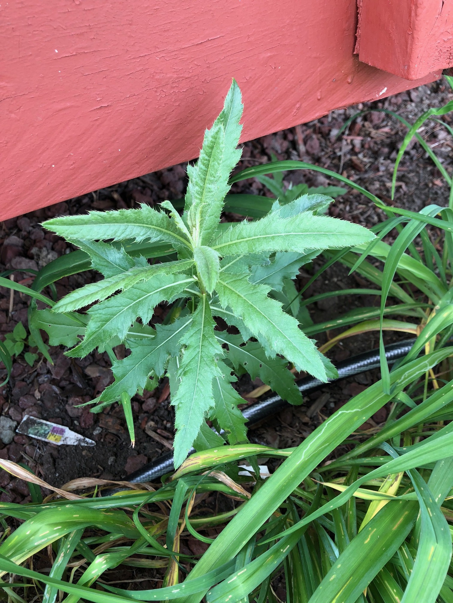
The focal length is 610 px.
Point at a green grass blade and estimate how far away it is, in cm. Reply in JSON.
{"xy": [296, 166], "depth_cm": 82.7}
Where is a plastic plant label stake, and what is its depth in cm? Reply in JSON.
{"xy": [51, 432], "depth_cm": 87.6}
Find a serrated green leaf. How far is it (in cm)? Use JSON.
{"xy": [196, 379], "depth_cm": 61.6}
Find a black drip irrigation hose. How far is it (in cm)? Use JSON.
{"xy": [281, 404], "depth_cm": 88.6}
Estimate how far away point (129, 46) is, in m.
0.702
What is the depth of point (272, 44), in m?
0.793
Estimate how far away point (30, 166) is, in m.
0.727
